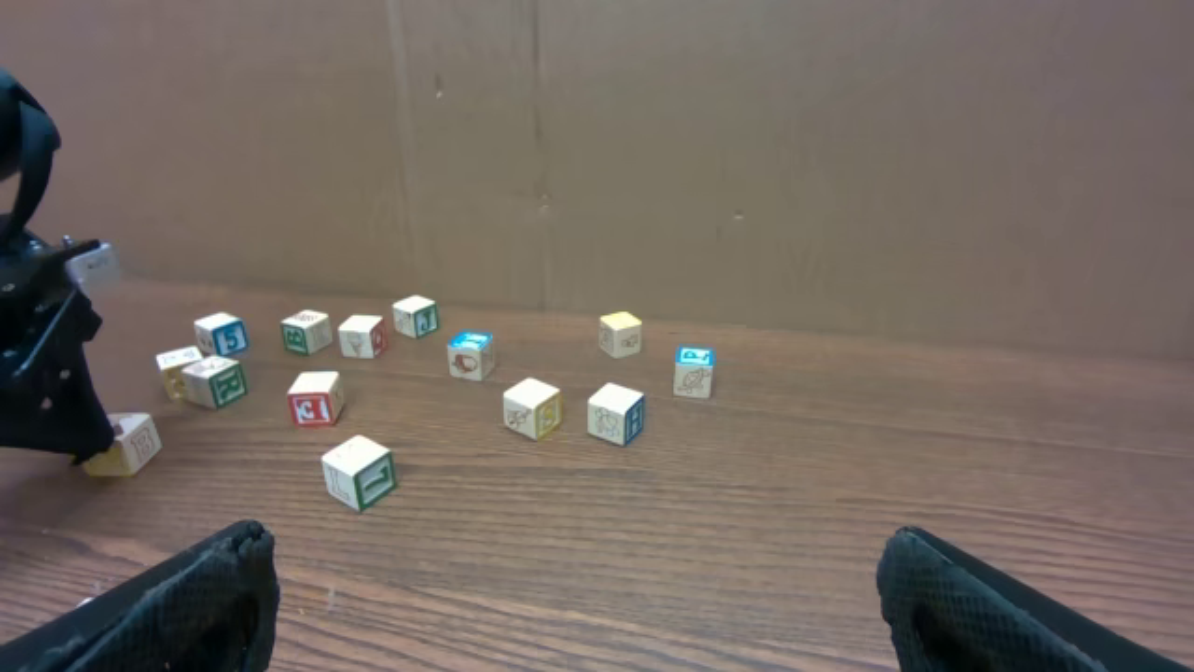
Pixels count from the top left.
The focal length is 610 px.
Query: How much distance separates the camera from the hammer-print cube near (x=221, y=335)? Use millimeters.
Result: 543
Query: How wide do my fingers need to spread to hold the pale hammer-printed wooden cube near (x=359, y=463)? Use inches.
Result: 1.8
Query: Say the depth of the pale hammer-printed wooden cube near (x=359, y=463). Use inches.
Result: 14.4
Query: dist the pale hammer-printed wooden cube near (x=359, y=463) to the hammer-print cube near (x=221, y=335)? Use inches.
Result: 10.8
